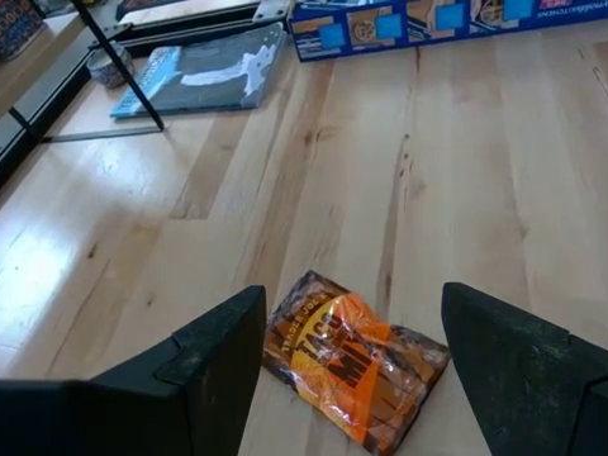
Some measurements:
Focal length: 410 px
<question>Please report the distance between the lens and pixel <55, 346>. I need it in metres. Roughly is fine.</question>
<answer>0.34 m</answer>
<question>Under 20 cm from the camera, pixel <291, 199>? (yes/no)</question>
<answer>no</answer>
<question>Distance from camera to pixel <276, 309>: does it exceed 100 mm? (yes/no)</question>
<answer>yes</answer>
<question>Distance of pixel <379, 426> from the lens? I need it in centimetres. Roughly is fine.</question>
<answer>23 cm</answer>
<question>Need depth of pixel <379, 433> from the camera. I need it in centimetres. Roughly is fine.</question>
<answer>23 cm</answer>
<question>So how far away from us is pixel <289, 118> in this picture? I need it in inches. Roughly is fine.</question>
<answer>18 in</answer>
